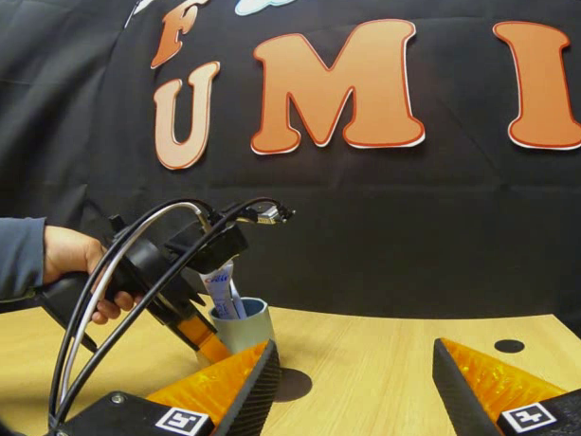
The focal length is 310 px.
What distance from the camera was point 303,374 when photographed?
0.38 metres

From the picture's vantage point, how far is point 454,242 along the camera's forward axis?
0.47 meters

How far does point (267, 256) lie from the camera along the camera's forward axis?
0.67m

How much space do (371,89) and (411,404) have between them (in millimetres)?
556

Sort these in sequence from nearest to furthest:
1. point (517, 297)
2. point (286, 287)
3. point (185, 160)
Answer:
point (517, 297)
point (286, 287)
point (185, 160)

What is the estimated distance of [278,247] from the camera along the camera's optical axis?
0.65 metres

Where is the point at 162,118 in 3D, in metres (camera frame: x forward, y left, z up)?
(0.795, 0.388, 0.322)

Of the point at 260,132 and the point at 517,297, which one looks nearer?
the point at 517,297

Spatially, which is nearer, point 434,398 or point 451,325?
point 434,398

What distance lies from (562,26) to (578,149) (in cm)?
29.2

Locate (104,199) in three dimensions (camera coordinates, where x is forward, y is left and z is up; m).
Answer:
(0.869, 0.622, 0.065)

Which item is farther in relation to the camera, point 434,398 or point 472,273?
point 472,273

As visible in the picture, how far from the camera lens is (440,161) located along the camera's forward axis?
0.45 m

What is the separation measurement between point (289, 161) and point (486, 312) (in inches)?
20.29

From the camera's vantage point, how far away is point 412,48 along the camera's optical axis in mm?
435

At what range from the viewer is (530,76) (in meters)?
0.34

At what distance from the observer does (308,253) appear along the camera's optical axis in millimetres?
620

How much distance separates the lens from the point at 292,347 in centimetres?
46.9

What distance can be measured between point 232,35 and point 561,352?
101.6cm

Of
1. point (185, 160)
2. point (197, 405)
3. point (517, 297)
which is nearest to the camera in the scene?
point (197, 405)

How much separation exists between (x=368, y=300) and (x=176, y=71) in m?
0.85

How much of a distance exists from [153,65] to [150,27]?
228mm

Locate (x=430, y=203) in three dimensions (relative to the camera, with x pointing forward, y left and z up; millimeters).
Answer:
(478, -237, 29)
